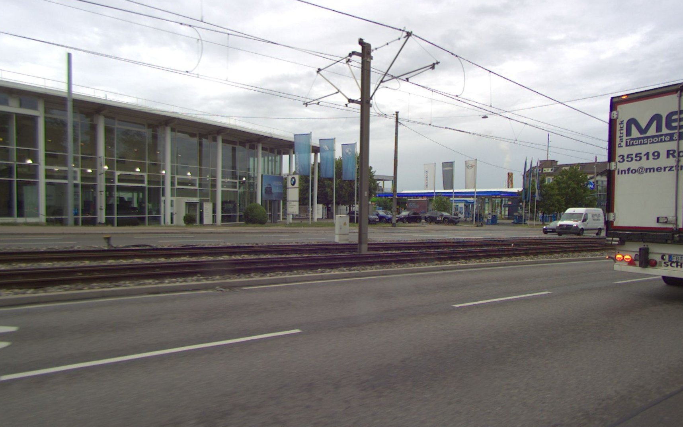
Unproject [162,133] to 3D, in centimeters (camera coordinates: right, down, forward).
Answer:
(-1521, -647, 3288)

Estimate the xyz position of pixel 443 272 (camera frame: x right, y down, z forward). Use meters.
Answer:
(2.80, 1.56, 10.87)

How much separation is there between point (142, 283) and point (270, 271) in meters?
3.03

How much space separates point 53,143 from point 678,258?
89.4 metres

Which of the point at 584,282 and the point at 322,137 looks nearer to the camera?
the point at 584,282

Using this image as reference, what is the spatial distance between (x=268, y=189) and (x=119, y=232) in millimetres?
22214

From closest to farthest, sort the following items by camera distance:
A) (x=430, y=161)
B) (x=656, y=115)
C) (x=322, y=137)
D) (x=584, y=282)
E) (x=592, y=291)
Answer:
1. (x=656, y=115)
2. (x=592, y=291)
3. (x=584, y=282)
4. (x=322, y=137)
5. (x=430, y=161)

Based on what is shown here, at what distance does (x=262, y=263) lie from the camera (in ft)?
35.9

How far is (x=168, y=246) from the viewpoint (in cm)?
1327

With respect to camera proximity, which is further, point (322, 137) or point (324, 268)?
point (322, 137)

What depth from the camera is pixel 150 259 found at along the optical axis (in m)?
11.0

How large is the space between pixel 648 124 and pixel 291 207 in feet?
95.9

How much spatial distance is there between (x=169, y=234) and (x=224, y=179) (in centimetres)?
1964

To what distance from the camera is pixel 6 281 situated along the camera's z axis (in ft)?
22.6

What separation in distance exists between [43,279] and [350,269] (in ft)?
22.4

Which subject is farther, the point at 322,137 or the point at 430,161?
the point at 430,161

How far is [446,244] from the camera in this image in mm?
18847

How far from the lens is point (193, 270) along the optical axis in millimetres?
9660

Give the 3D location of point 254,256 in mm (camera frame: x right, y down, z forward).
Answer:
(-2816, 1319, 12540)

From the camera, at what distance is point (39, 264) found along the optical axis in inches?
355

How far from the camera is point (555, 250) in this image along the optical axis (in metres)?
18.2

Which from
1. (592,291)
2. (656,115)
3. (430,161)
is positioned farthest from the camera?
(430,161)

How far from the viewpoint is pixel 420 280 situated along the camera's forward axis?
30.4ft
